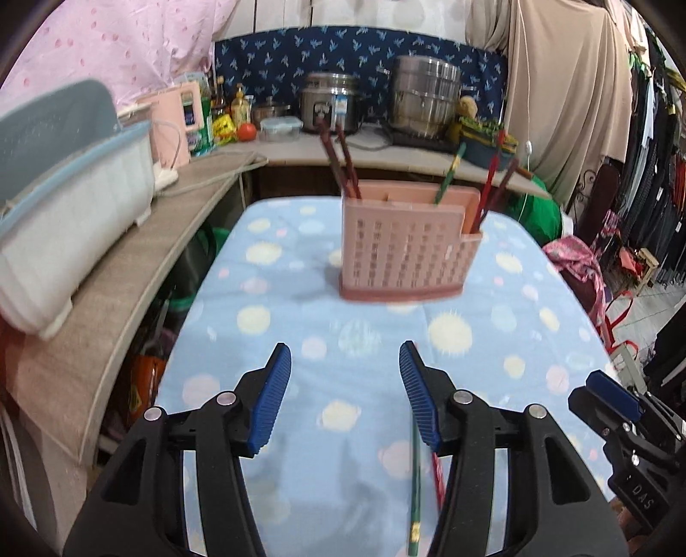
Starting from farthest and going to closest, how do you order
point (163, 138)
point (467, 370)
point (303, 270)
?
1. point (163, 138)
2. point (303, 270)
3. point (467, 370)

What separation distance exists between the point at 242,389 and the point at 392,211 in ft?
0.764

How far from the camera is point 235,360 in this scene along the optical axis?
0.281 metres

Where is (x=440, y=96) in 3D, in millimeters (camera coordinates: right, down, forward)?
(345, -648, 730)

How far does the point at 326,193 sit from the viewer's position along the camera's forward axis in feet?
2.940

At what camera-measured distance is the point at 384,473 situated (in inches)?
7.74

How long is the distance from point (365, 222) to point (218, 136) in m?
0.892

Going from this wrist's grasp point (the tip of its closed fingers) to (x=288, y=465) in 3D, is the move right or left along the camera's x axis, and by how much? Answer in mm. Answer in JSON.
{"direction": "left", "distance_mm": 52}

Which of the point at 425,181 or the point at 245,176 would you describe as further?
the point at 425,181

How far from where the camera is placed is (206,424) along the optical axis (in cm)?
6.0

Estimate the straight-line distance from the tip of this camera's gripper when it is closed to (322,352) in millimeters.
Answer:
176

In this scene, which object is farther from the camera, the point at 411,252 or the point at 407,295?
the point at 407,295

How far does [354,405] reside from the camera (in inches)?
9.88

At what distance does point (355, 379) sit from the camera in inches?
10.76

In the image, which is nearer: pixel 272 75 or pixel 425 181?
pixel 425 181

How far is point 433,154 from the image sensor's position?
0.859 m

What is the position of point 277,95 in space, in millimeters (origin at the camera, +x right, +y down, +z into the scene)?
(-325, -892, 1034)

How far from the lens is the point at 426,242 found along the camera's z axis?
29.6 centimetres

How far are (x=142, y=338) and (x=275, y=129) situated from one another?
0.774 meters

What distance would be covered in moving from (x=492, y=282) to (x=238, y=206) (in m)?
0.721

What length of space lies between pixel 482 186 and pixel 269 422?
0.998 metres

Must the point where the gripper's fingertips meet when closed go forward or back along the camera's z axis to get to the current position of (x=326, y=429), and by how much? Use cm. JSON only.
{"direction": "forward", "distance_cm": 9.9}

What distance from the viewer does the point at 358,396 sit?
0.849ft

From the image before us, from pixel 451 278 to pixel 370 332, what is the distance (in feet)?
0.447

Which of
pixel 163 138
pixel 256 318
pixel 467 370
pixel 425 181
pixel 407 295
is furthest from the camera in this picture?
pixel 425 181

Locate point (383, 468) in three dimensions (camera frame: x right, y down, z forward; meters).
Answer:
(0.038, 0.181, 0.201)

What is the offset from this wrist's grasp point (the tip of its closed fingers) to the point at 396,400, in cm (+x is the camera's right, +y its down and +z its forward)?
(5.6, 9.6, 12.5)
